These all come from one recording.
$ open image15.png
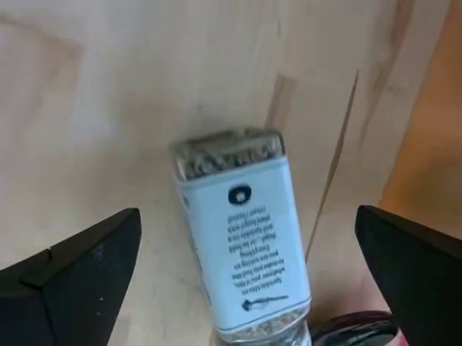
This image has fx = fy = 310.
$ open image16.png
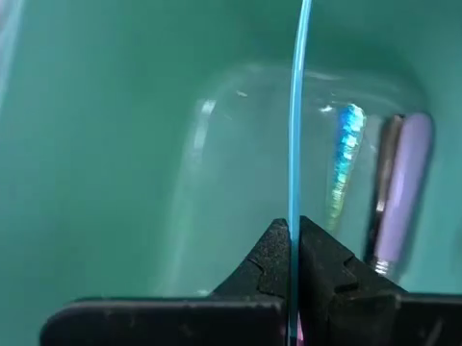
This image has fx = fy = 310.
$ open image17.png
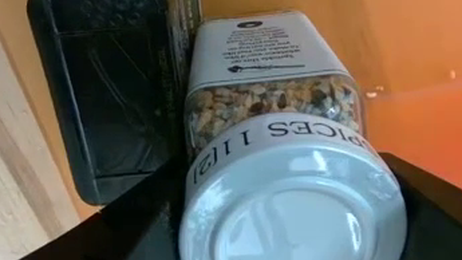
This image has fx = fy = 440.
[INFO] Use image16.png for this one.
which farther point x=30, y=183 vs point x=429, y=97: point x=429, y=97
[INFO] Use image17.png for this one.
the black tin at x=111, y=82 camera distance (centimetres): 10
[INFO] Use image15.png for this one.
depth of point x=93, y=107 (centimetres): 14
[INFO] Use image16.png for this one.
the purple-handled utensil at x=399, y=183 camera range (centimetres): 17
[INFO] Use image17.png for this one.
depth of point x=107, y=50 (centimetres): 10
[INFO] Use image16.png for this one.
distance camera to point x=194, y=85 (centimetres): 19
